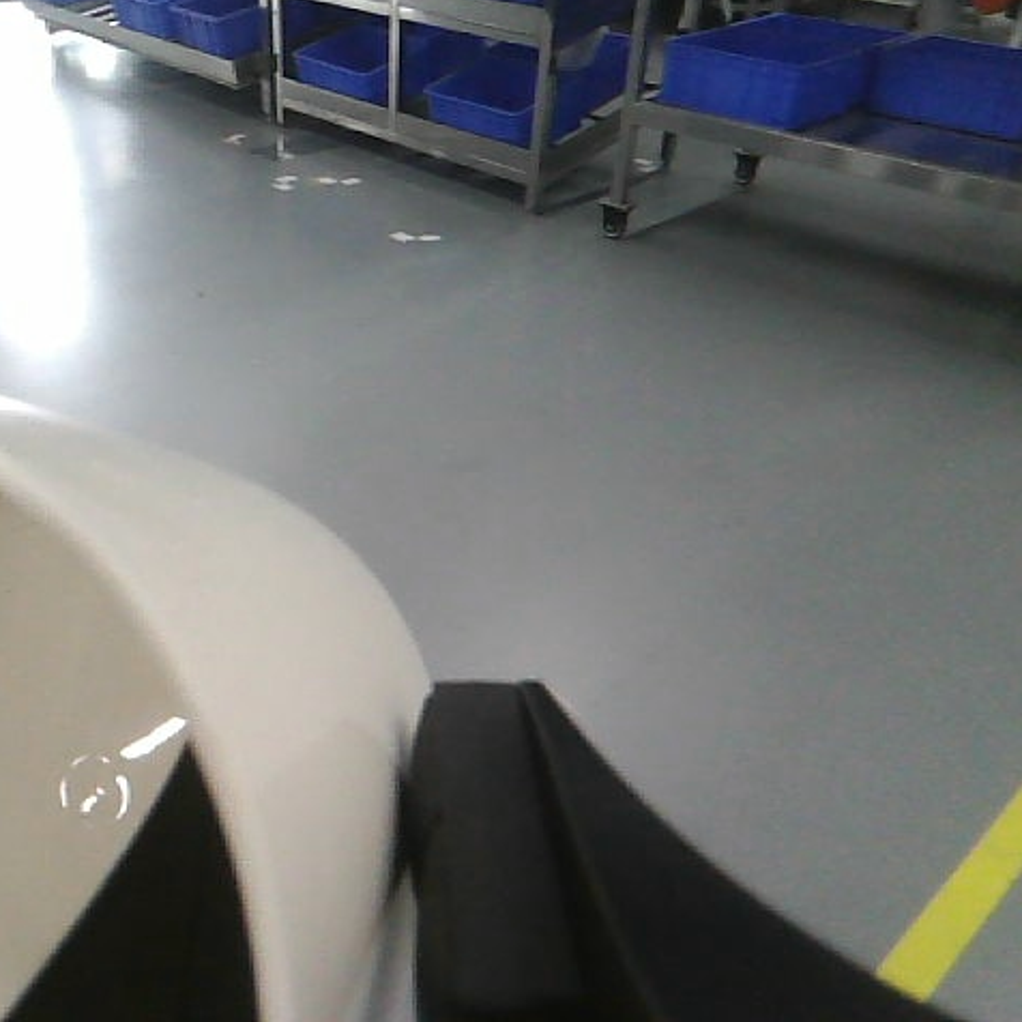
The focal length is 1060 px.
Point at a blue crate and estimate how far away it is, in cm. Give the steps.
Position in the image: (784, 71)
Edges: (668, 55), (869, 82)
Apparent span = √((869 − 668)² + (82 − 55)²) = 203 px
True span ≈ 50.8 cm
Distance = focal length × true span ÷ apparent span = 1060 × 50.8 ÷ 203 = 265.3 cm
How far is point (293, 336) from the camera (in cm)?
250.3
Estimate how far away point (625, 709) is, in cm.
148.5
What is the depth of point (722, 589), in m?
1.707
